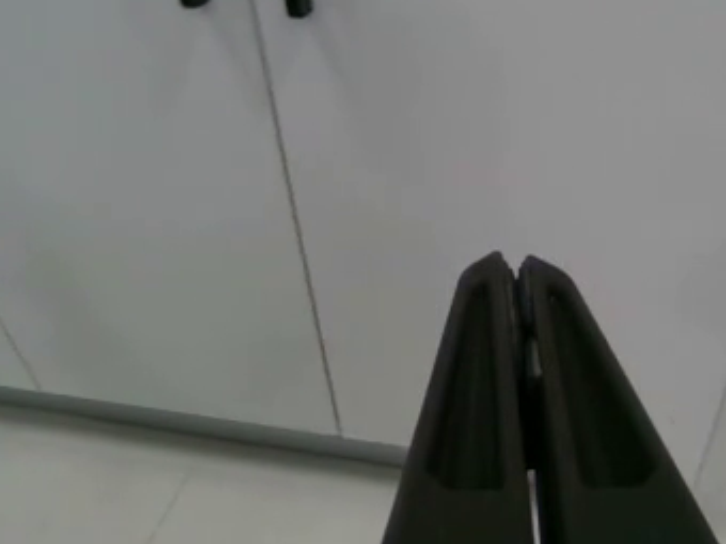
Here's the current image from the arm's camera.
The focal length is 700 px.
From this vantage point, how far off is pixel (562, 158)?
48.1 centimetres or so.
What is the distance between the camera and pixel (342, 261)?
Roughly 61.1 centimetres from the viewpoint.
Work out how far pixel (37, 152) is from the camera's viewpoint.
Around 65.7 centimetres.
What's the camera depth reading for pixel (22, 50)?
59.3 centimetres from the camera.
Tell me the distance from the camera to pixel (103, 304).
Roughly 75.9 centimetres from the viewpoint.
Which is closer to the camera if you compare pixel (703, 425) and pixel (656, 109)?
It's pixel (656, 109).
